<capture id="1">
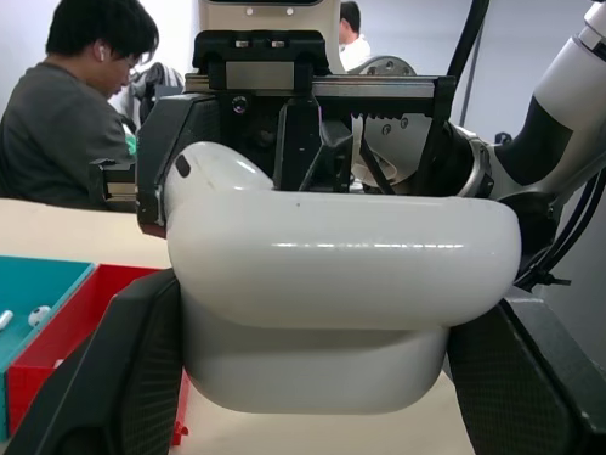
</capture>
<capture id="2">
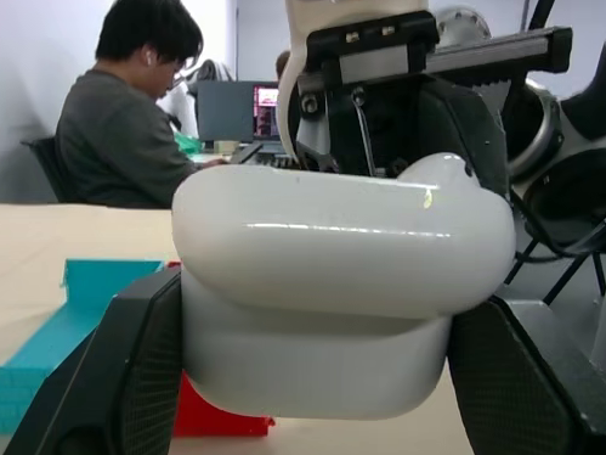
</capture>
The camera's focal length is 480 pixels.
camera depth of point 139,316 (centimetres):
7
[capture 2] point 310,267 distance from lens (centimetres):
7
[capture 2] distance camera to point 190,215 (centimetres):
7
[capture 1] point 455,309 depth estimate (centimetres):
7
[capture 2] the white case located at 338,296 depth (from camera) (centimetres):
7
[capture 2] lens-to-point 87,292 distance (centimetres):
36
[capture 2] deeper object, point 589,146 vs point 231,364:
point 589,146
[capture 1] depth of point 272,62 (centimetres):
15
